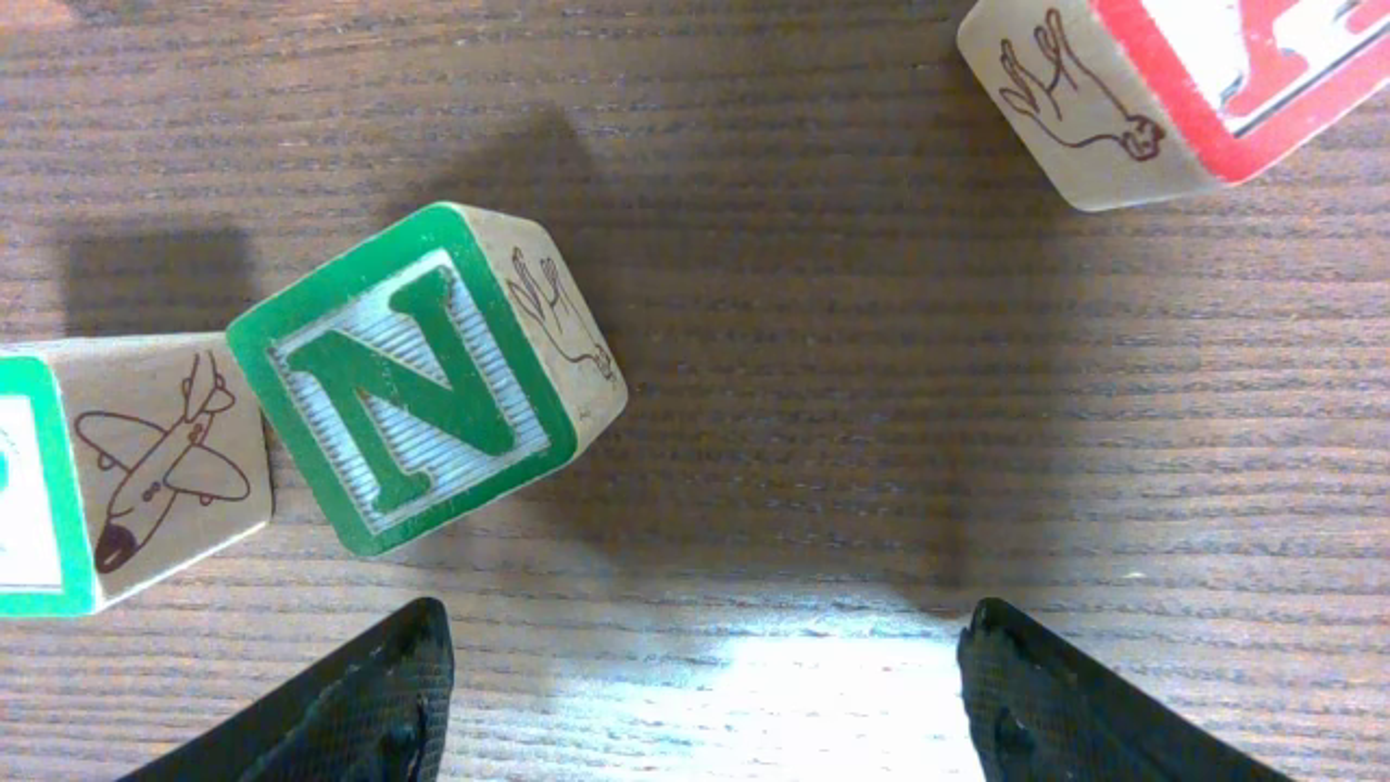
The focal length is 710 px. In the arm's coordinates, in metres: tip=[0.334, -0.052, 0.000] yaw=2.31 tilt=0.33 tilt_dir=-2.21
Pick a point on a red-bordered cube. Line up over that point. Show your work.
Red-bordered cube: pixel (1186, 87)
Spot straight below the gripper: (697, 605)
Error right in the image ≈ 0.044 m
Error up in the image ≈ 0.065 m
Image right, in the arm's axes = (cos(yaw), sin(yaw)) = (cos(2.31), sin(2.31)) = (-0.674, 0.739)
Image up, in the arm's axes = (-sin(yaw), cos(yaw)) = (-0.739, -0.674)
Move = error right · image right + error up · image up = 0.044 · (-0.674, 0.739) + 0.065 · (-0.739, -0.674) = (-0.078, -0.011) m
Goal = tip + move = (0.334, -0.052) + (-0.078, -0.011) = (0.256, -0.063) m
Distance to move = √((-0.078)² + (-0.011)²) = 0.079 m
Lined up before the move (within 0.02 m)? 0.079 ≥ 0.02, so no
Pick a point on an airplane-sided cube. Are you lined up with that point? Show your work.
Airplane-sided cube: pixel (140, 470)
Spot straight below the gripper: (697, 605)
Error right in the image ≈ -0.066 m
Error up in the image ≈ 0.025 m
Image right, in the arm's axes = (cos(yaw), sin(yaw)) = (cos(2.31), sin(2.31)) = (-0.674, 0.739)
Image up, in the arm's axes = (-sin(yaw), cos(yaw)) = (-0.739, -0.674)
Move = error right · image right + error up · image up = -0.066 · (-0.674, 0.739) + 0.025 · (-0.739, -0.674) = (0.026, -0.066) m
Goal = tip + move = (0.334, -0.052) + (0.026, -0.066) = (0.360, -0.118) m
Distance to move = √(0.026² + (-0.066)²) = 0.071 m
Lined up (within 0.02 m)? 0.071 ≥ 0.02, so no
